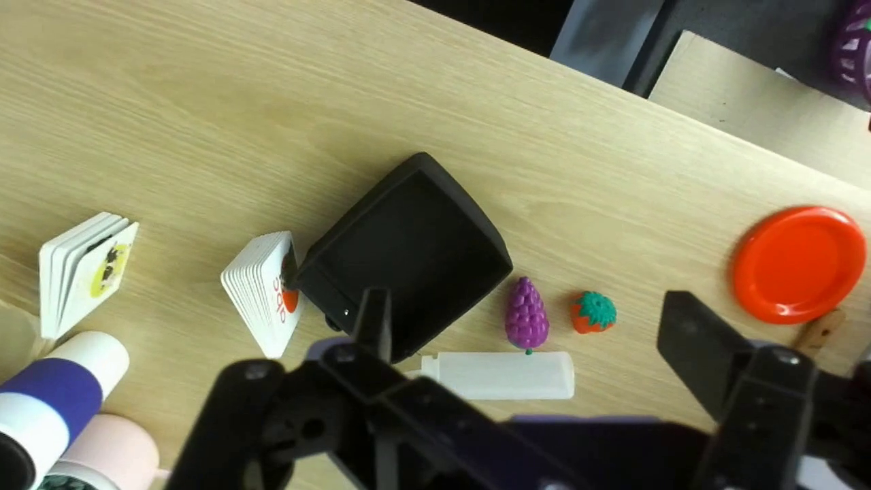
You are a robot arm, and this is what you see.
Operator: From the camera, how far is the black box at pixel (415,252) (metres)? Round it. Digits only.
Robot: 0.52
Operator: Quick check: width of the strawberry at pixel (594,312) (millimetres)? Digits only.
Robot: 46
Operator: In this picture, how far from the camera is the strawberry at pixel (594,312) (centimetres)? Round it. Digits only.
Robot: 51
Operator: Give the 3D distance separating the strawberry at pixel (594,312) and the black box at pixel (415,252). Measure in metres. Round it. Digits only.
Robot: 0.19
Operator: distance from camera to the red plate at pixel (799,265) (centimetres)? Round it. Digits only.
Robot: 54
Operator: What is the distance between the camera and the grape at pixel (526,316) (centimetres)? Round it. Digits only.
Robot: 52
